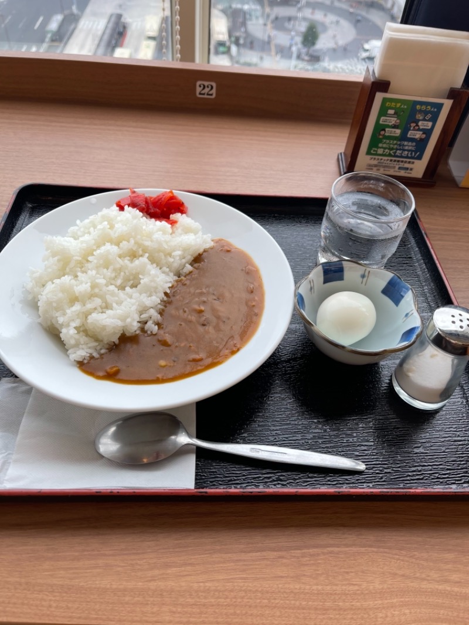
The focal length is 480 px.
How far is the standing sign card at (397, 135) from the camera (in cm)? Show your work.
Edges: (414, 96), (391, 176)
Real size ≈ 10.0 cm
Apparent size = √((414 - 391)² + (176 - 96)²) = 83 px
Distance from the camera = focal length · real size / apparent size = 480 · 10.0 / 83 = 57.8 cm
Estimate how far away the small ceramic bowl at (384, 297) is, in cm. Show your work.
Edges: (296, 311), (418, 311)
Real size ≈ 10.3 cm
Apparent size = 418 - 296 = 122 px
Distance from the camera = focal length · real size / apparent size = 480 · 10.3 / 122 = 40.5 cm
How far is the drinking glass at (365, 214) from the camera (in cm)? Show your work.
Edges: (322, 220), (409, 220)
Real size ≈ 8.5 cm
Apparent size = 409 - 322 = 87 px
Distance from the camera = focal length · real size / apparent size = 480 · 8.5 / 87 = 46.9 cm
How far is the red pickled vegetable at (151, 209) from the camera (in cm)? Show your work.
Edges: (123, 197), (186, 214)
Real size ≈ 6.6 cm
Apparent size = √((186 - 123)² + (214 - 197)²) = 65 px
Distance from the camera = focal length · real size / apparent size = 480 · 6.6 / 65 = 48.7 cm
